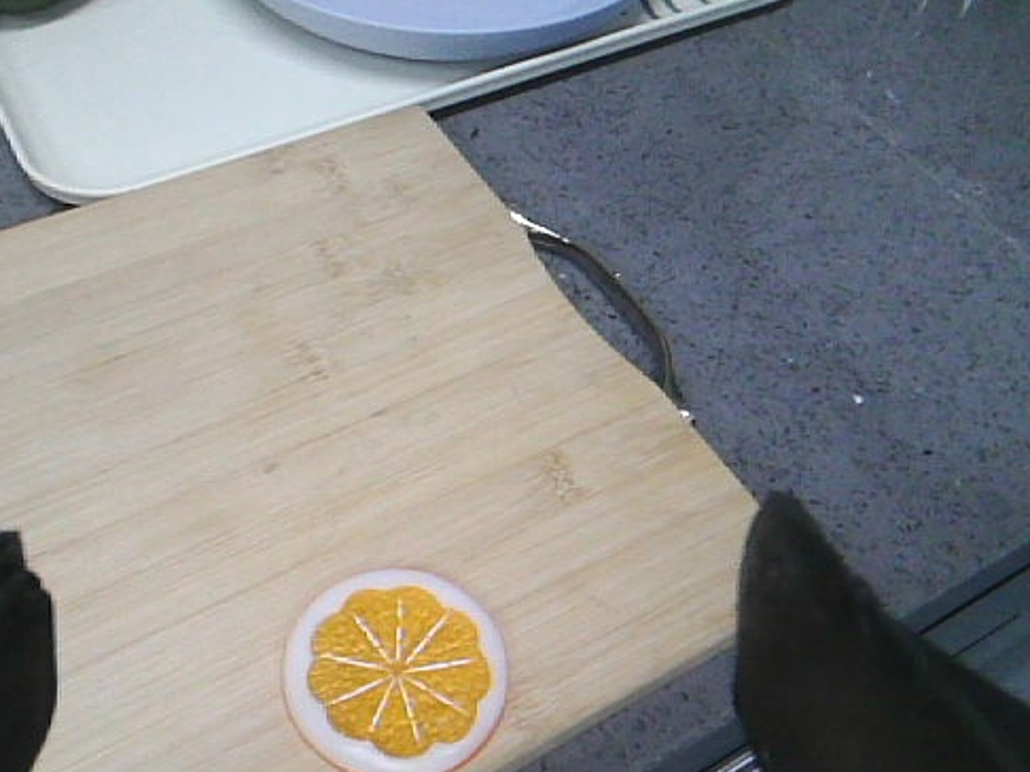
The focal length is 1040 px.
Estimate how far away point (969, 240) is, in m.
0.404
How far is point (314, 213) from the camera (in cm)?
37.9
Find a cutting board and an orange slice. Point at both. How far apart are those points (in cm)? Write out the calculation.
Cutting board: at (168, 440), depth ≈ 31.6 cm
Orange slice: at (395, 671), depth ≈ 27.2 cm
Gap across the image ≈ 9.1 cm
Depth gap = 31.6 − 27.2 = 4.4 cm
Distance = √(gap across the image² + depth gap²) = √(9.1² + 4.4²) = 10.1 cm
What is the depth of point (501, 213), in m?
0.384
